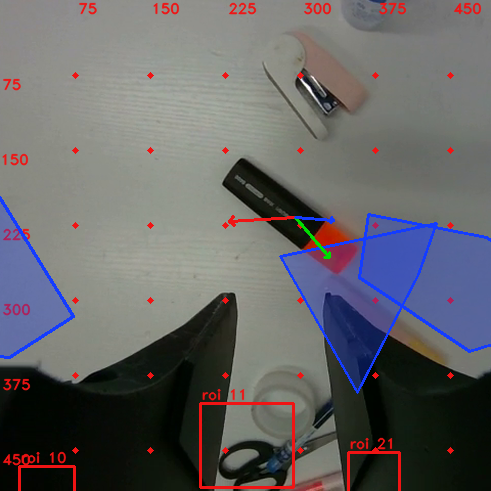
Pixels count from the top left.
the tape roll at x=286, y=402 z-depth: 13.1 in.
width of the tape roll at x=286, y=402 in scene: 2.1 in.
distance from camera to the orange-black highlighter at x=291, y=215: 10.9 in.
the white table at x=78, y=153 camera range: 11.3 in.
